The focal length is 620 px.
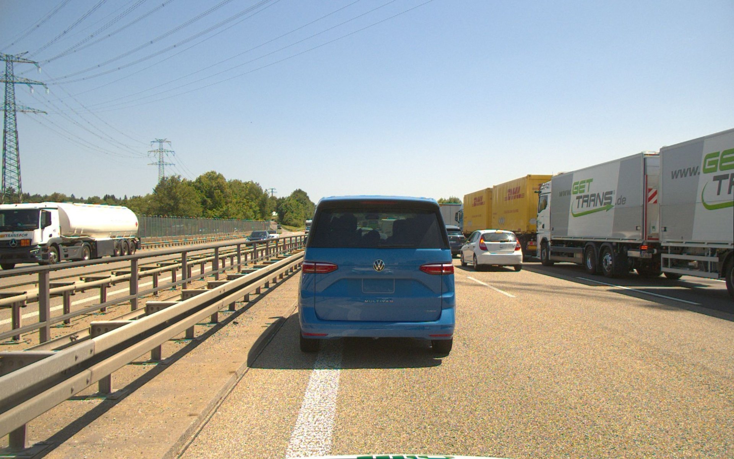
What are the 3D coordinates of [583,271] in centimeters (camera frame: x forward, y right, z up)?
(2292, 783, -160)

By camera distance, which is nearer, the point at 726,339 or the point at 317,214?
the point at 317,214

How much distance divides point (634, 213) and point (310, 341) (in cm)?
1405

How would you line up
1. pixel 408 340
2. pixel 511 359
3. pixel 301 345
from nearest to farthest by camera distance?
pixel 511 359, pixel 301 345, pixel 408 340

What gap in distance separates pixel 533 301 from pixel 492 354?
5904 mm

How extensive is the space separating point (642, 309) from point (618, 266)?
8.23 metres

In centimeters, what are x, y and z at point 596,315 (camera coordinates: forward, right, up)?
(1118, 405, -155)

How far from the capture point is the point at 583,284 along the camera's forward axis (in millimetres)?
17320

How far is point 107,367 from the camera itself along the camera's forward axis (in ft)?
14.2

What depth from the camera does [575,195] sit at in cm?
2301

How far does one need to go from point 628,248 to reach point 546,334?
37.7 feet

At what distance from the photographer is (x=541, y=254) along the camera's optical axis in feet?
89.1

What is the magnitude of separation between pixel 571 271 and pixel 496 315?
12.9 m

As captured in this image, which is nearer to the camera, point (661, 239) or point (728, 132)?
point (728, 132)

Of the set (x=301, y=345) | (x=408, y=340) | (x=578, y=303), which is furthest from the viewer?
(x=578, y=303)

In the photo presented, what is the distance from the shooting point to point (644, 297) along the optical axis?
14.2 m

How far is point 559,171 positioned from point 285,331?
19.6 meters

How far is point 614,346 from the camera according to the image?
822 centimetres

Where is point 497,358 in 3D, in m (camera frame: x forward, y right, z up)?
(7.36, 1.48, -1.51)

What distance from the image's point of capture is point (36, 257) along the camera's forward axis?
3066 cm

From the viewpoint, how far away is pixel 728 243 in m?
13.7

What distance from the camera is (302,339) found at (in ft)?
27.9

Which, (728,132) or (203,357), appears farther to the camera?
(728,132)
